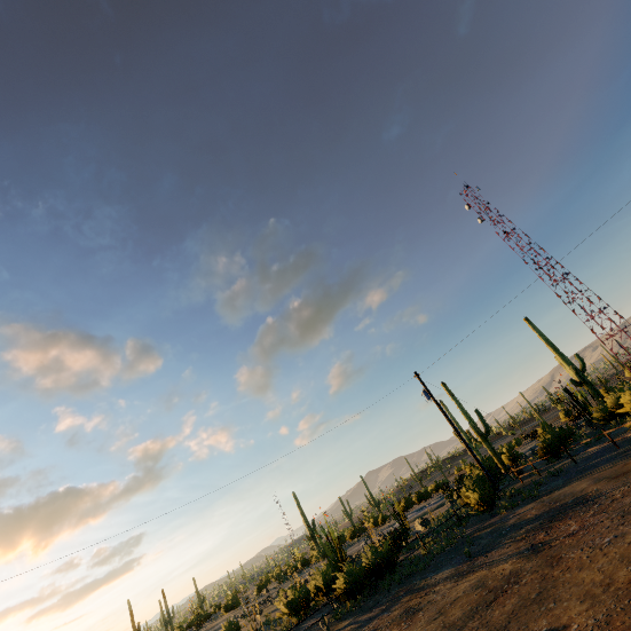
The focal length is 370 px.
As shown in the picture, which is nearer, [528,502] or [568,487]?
[568,487]

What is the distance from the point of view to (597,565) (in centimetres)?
705

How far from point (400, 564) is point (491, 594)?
1009cm

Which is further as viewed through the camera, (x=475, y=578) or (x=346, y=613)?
(x=346, y=613)

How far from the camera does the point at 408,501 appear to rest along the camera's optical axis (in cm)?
5632

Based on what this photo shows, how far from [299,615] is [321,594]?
6.16 ft

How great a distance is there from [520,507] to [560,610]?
11.5 meters

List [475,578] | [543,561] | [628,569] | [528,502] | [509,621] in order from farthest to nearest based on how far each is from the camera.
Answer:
[528,502] > [475,578] > [543,561] > [509,621] > [628,569]

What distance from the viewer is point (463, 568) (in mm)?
12064

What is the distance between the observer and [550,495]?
15203 mm

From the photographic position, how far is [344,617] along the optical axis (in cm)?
1495

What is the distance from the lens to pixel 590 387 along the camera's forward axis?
85.7 ft

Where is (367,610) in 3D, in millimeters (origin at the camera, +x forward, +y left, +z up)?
(13976, -2070, -11693)

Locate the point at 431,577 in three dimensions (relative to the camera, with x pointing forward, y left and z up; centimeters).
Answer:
(1312, -433, -978)

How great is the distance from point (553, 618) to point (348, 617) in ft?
37.4

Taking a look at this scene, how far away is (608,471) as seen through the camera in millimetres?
13821

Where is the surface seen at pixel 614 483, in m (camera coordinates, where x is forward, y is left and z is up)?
(11.73, -10.02, -5.67)

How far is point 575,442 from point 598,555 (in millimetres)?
21911

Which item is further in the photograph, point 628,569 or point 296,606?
point 296,606

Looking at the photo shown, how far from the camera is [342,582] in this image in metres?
16.9

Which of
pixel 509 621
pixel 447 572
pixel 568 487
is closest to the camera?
pixel 509 621

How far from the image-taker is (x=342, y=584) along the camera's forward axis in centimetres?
1667

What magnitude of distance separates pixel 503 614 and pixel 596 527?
365 centimetres
